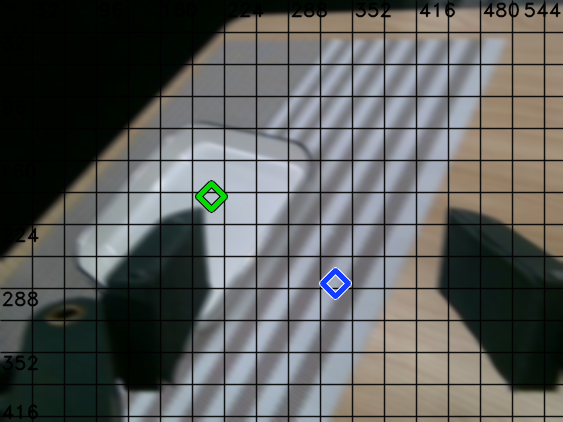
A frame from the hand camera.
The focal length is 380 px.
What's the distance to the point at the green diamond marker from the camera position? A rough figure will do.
12 inches

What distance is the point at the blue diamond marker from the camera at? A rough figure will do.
8 inches

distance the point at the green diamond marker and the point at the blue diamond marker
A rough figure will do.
5 inches

